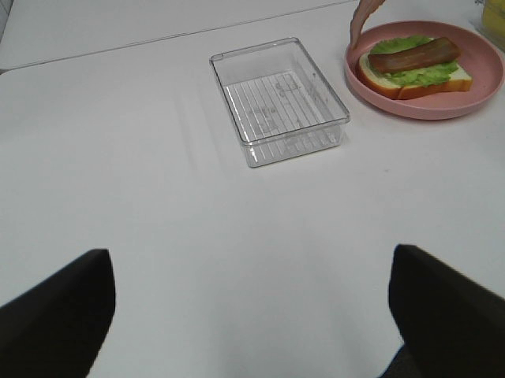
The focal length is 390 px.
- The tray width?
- 5.5in
